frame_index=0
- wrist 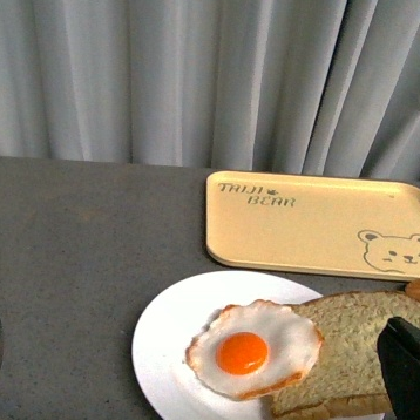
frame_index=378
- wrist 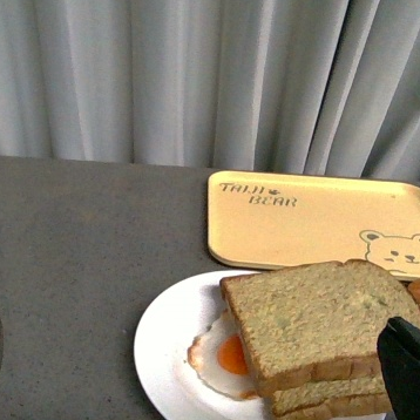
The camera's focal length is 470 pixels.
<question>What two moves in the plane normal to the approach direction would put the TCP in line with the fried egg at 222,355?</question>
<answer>Centering the claw on the fried egg at 222,355 means moving it 5.6 cm right and 21.4 cm down.</answer>
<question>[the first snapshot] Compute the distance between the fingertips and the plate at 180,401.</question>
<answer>The gap from the gripper tips to the plate at 180,401 is around 27.2 cm.</answer>
